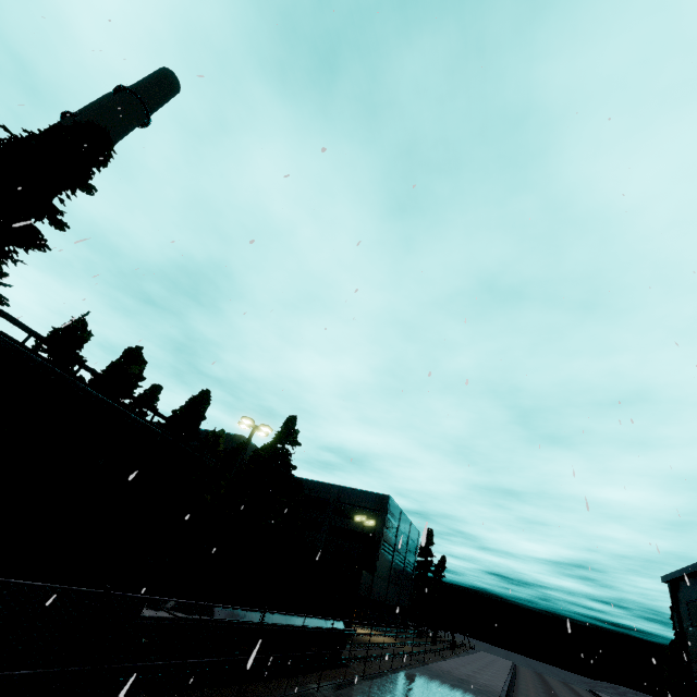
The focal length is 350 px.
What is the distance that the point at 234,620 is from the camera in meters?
10.3

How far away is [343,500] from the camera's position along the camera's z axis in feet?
171

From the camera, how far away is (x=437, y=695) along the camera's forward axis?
17.4 m

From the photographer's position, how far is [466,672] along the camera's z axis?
29219 millimetres

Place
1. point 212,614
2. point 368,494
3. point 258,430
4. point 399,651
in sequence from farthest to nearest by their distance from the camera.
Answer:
point 368,494
point 399,651
point 258,430
point 212,614

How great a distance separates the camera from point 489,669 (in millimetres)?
37688

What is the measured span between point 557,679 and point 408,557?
3326 centimetres

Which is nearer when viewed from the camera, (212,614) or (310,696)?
(212,614)

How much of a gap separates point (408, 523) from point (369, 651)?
3994 cm

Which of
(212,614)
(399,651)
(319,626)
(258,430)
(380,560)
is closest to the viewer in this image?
(212,614)

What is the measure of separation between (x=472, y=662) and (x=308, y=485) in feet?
96.1

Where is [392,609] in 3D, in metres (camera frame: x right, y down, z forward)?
(6.76, 39.99, 53.44)

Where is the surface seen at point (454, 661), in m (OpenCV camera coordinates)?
(10.41, 30.69, 34.16)

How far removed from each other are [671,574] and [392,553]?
119 ft

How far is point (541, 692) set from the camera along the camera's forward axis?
3544 cm

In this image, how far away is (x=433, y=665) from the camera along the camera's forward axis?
26844 millimetres

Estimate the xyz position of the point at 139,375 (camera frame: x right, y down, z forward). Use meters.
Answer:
(-20.59, 2.63, 34.41)

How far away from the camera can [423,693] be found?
55.4 ft

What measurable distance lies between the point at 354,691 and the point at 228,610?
750 cm

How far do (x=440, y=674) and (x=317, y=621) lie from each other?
15978 mm

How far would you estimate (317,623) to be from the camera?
14.7 meters

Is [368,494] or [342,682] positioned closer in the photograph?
[342,682]

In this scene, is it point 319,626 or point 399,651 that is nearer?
point 319,626
